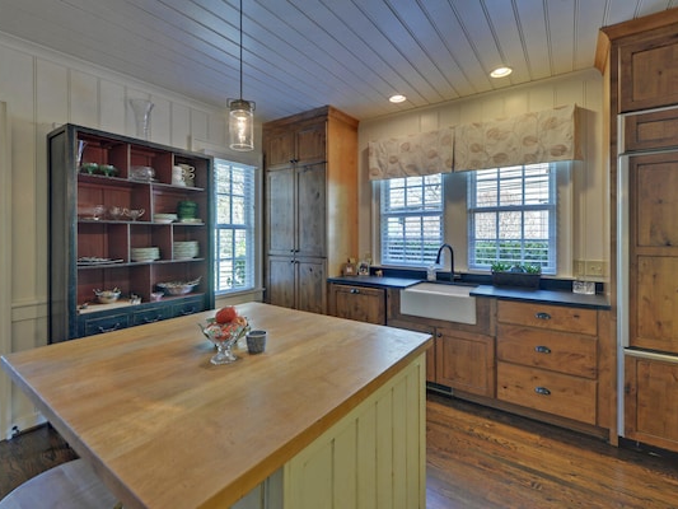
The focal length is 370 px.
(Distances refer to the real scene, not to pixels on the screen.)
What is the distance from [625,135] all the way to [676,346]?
1295mm

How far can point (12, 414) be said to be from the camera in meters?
2.39

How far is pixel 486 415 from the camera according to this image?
285 cm

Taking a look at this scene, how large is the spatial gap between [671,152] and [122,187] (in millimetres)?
3810

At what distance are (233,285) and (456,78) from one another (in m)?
2.89

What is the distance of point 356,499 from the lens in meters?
1.21

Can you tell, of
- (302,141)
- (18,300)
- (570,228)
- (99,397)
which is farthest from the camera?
(302,141)

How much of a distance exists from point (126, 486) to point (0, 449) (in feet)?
8.09

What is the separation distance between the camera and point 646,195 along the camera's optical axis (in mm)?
2277

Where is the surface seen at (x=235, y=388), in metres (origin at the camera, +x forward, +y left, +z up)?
(1.15, 0.33, -0.43)

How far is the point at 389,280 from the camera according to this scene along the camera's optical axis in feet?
11.9

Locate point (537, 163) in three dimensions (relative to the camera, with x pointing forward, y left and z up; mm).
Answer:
(3070, -1629, 750)

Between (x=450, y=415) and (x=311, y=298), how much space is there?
171 cm

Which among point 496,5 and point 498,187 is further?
point 498,187

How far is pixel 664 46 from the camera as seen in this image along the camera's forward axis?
2219mm

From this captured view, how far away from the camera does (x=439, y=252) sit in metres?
3.53

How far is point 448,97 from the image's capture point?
11.3 ft

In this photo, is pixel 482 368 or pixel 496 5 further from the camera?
pixel 482 368

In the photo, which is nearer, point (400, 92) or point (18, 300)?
point (18, 300)

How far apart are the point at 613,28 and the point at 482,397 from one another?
2.68m

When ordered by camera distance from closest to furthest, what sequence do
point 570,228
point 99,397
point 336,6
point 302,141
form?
point 99,397 → point 336,6 → point 570,228 → point 302,141

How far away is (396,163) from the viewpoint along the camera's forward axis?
12.2 ft

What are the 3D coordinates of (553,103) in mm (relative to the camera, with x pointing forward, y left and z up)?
(3087, -1773, 1247)
